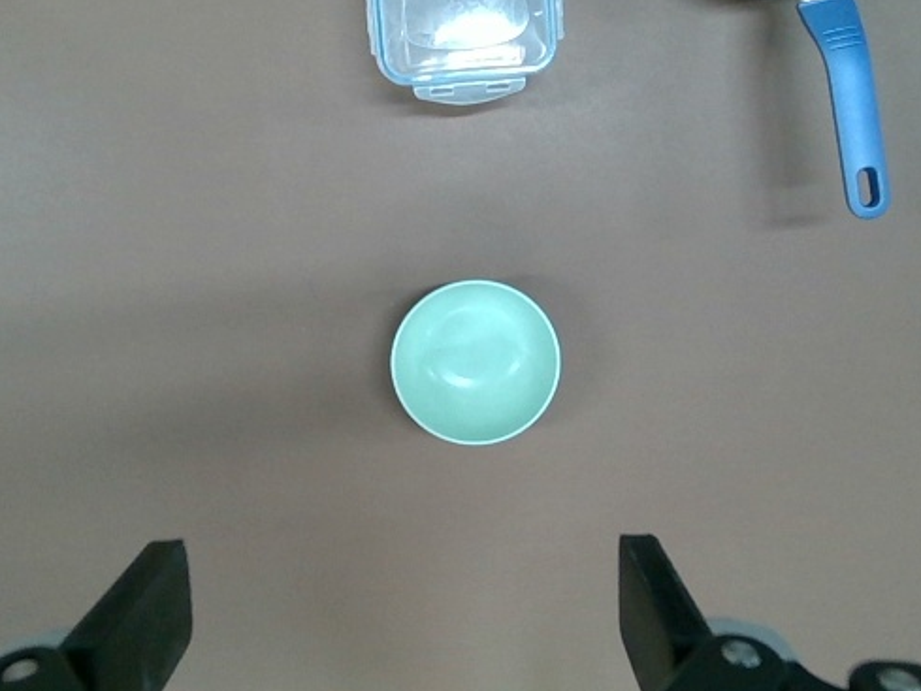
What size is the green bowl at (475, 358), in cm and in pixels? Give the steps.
Actual span ~ 13.7 cm
Edge pixels: (392, 363), (560, 363)
Span in the image = 560 - 392 = 168 px
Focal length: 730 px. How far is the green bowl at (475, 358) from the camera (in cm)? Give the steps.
Distance = focal length * actual span / span in the image = 730 * 13.7 / 168 = 59.5 cm
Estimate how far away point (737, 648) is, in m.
0.103
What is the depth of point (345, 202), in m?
0.608
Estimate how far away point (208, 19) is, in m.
0.584
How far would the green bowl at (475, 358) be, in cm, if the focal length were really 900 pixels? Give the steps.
Distance = focal length * actual span / span in the image = 900 * 13.7 / 168 = 73.4 cm
